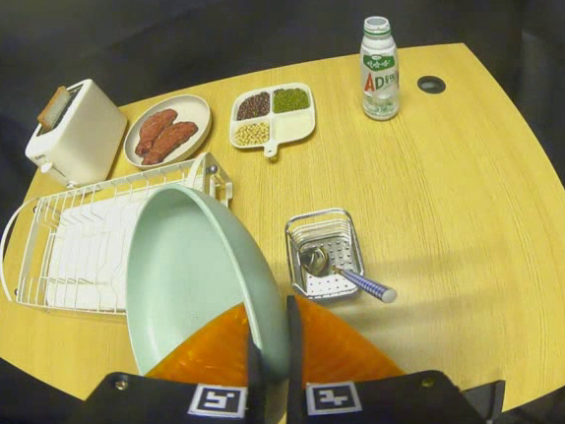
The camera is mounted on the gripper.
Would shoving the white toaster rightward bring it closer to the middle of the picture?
yes

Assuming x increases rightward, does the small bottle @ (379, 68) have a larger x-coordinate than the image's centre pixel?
yes

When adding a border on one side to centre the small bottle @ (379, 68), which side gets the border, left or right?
right

